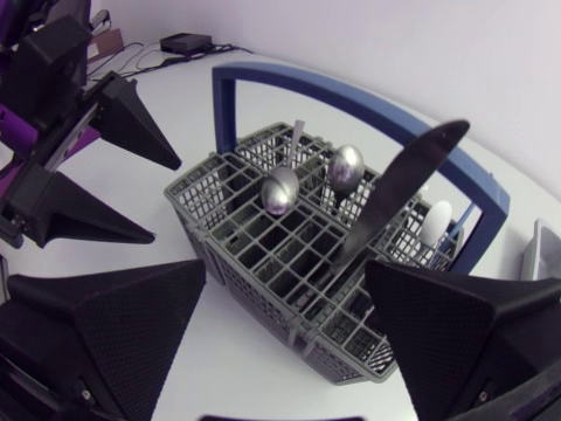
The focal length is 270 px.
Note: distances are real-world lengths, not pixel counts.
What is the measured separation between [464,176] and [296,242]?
11.9cm

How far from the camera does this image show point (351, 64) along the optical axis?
2.021ft

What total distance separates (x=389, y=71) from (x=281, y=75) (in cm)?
56.7

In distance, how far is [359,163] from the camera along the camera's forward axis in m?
0.19

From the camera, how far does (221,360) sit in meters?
0.23

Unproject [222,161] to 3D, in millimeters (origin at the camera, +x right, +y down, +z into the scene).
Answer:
(-53, -44, 235)

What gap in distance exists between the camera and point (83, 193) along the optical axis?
0.387ft

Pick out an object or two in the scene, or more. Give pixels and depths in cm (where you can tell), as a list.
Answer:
- spatula [399, 181]
- pale spoon [434, 220]: 16.8 cm

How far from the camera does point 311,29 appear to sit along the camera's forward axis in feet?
2.03

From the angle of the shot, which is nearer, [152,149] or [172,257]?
[152,149]

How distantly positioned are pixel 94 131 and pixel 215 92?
0.51 metres

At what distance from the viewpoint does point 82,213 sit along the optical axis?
0.374ft

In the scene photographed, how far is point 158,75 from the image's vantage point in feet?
2.33

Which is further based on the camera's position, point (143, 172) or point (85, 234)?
point (143, 172)

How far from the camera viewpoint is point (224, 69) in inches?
6.57

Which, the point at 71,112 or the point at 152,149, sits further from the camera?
the point at 152,149

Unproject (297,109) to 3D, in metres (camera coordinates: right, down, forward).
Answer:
(0.035, -0.214, 0.534)

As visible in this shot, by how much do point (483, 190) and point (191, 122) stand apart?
0.53m
